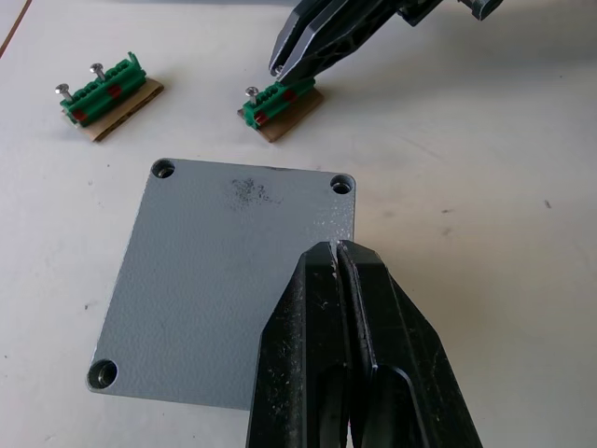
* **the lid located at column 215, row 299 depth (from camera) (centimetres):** 10.2
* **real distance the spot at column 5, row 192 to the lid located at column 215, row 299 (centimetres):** 15.9
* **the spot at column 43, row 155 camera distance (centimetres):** 19.8
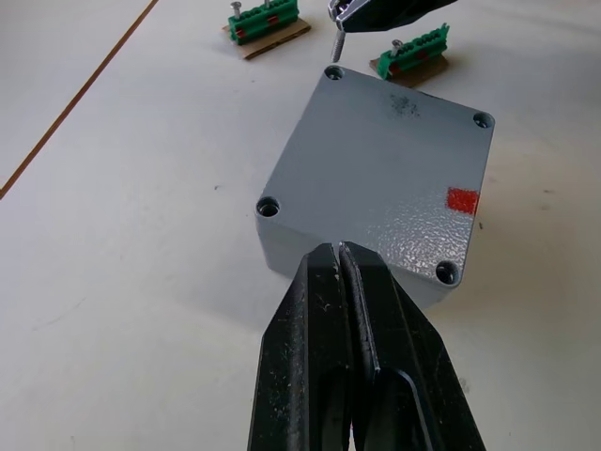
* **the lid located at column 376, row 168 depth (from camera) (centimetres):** 13.5
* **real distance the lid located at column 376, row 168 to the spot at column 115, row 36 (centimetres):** 20.6
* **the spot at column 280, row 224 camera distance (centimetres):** 12.4
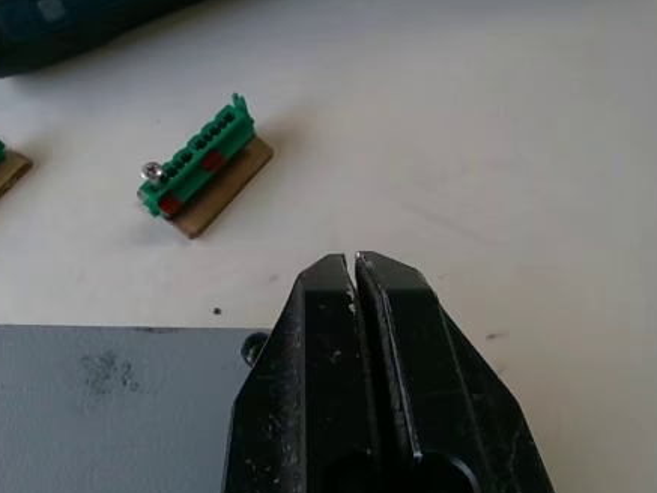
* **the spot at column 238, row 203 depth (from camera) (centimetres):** 20.5
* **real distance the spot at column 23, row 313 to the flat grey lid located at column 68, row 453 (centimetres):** 9.4
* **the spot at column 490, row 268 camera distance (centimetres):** 18.7
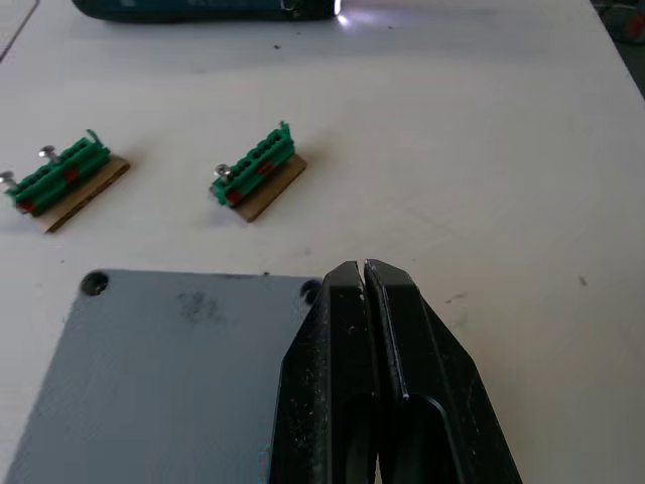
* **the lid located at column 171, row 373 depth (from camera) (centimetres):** 10.0
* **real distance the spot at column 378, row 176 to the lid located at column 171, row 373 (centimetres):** 13.7
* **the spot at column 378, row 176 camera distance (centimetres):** 19.9
